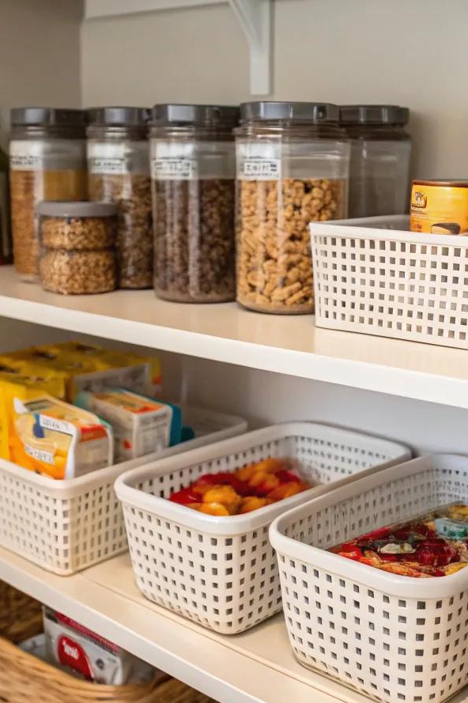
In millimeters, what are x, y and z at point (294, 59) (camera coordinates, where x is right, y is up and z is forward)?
(93, 446, 1481)

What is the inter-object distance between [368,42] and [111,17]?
627 mm

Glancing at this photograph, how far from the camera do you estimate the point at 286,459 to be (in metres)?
1.53

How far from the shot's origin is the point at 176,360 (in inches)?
71.0

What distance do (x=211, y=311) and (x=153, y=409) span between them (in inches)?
10.1

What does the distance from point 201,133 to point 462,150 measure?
13.7 inches

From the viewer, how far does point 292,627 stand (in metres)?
1.08

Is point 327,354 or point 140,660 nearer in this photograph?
point 327,354

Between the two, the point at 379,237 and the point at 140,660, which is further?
the point at 140,660

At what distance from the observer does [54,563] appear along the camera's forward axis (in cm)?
136

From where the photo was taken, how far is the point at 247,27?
4.87ft

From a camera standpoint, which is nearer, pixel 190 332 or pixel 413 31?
pixel 190 332

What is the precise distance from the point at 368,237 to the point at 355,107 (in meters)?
0.29

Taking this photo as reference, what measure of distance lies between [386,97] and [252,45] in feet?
0.85

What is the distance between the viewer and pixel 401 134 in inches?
50.5

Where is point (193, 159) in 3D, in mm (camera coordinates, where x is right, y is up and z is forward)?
(-54, 257, 1293)

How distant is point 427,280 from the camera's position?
3.24 ft

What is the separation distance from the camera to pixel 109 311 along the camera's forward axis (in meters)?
1.28

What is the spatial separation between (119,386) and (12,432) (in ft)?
0.74

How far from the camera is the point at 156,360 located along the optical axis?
163cm

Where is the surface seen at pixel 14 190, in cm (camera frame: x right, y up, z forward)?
(-36, 26, 158)

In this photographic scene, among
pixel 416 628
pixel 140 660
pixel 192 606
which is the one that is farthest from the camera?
pixel 140 660

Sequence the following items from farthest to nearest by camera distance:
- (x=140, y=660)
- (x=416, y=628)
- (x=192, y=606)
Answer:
1. (x=140, y=660)
2. (x=192, y=606)
3. (x=416, y=628)
